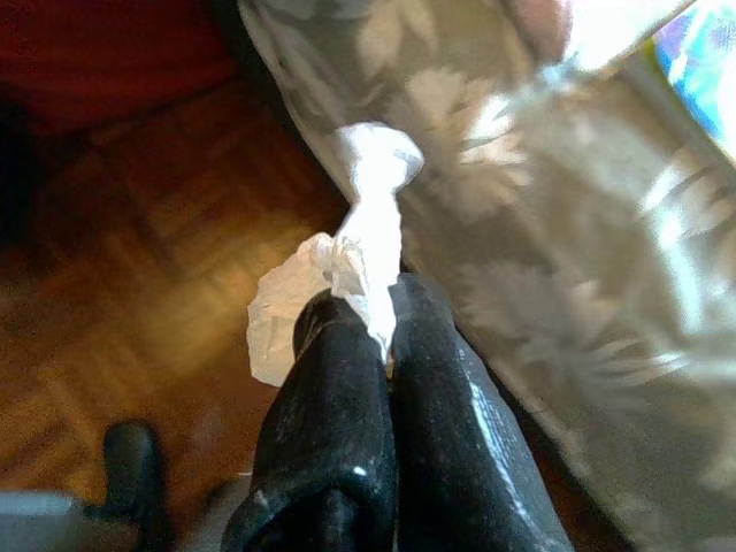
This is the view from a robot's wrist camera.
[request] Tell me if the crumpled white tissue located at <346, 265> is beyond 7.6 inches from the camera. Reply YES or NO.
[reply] NO.
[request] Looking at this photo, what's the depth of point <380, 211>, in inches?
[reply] About 3.6 inches.
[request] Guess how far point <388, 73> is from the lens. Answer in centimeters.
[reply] About 36.6 centimeters.
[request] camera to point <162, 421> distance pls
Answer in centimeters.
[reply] About 64.7 centimeters.
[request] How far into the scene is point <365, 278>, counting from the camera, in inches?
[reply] About 3.1 inches.
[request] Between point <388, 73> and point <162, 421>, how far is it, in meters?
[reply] About 0.549 meters.
